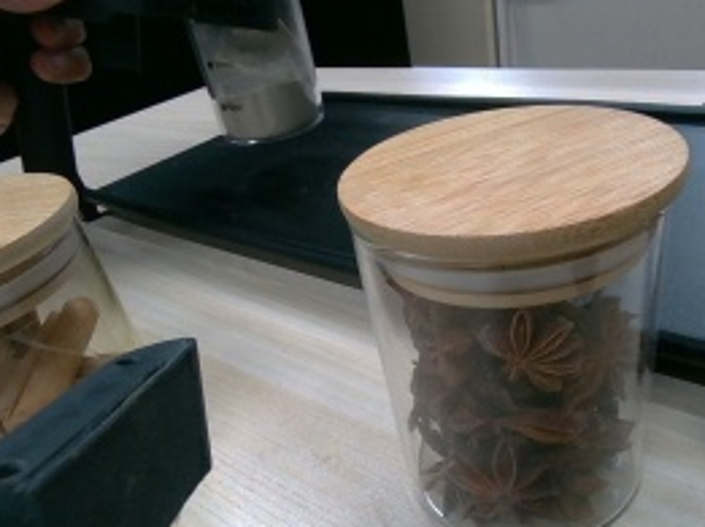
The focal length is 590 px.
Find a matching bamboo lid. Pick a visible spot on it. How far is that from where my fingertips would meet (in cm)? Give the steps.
Where the fingertips would meet: pixel (473, 354), depth ≈ 11.2 cm
Matching bamboo lid: pixel (511, 185), depth ≈ 12.2 cm
Forward = object depth - fingertip depth = 12.2 - 11.2 = 1.0 cm
Right of the fingertips ≈ 0.9 cm
Down from the fingertips ≈ -3.4 cm
Total distance = sqrt(forward^2 + right^2 + down^2) = sqrt(1.0^2 + 0.9^2 + (-3.4)^2) = 3.7 cm
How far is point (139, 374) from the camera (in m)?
0.079
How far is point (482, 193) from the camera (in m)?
0.120
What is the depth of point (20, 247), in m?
0.143
